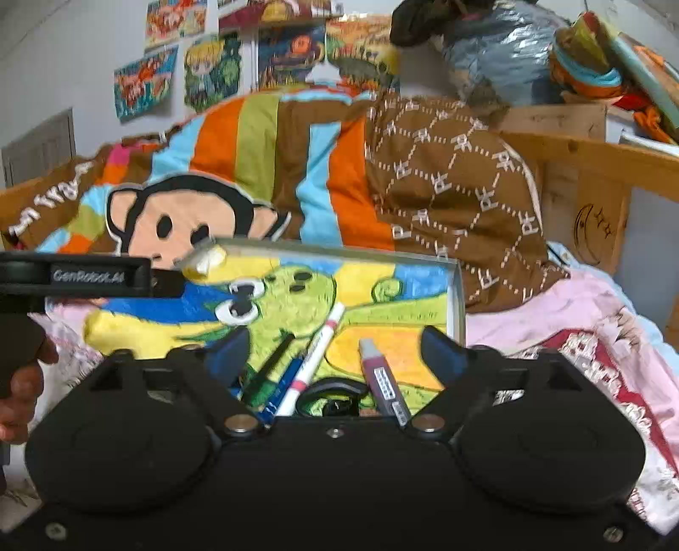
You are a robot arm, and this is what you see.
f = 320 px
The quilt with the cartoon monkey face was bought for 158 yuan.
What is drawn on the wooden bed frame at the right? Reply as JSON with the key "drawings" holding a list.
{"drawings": ["crescent moon", "stars"]}
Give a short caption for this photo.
Pens on a colourful cartoon tray
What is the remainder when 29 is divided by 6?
Five
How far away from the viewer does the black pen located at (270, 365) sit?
about 26.2 centimetres
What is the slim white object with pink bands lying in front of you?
It looks like a marker pen.
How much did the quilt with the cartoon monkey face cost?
The quilt cost 158 yuan.
